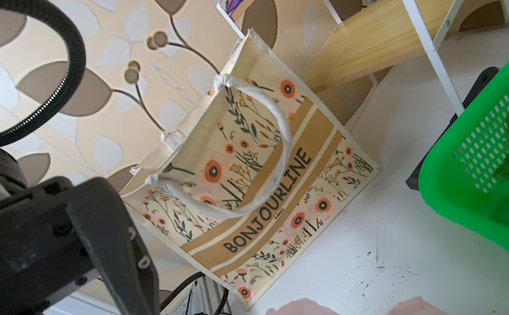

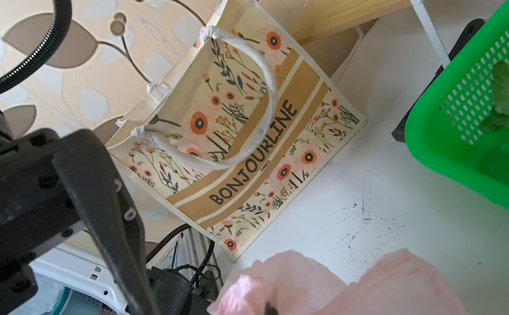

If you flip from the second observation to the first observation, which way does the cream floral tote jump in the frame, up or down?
Down.

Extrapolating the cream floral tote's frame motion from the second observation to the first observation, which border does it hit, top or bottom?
Bottom.

